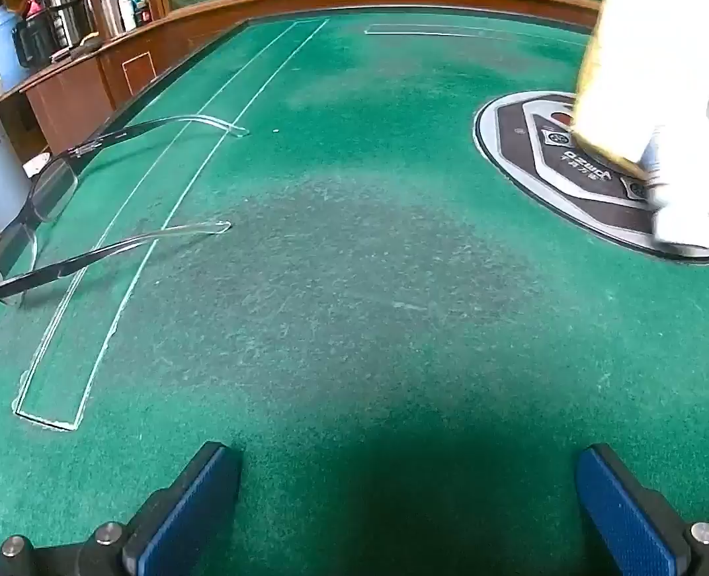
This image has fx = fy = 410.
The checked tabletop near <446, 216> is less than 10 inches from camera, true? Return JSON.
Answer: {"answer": null}
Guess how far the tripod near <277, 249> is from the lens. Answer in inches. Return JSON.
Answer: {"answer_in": null}
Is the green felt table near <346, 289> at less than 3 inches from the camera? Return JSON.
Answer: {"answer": false}
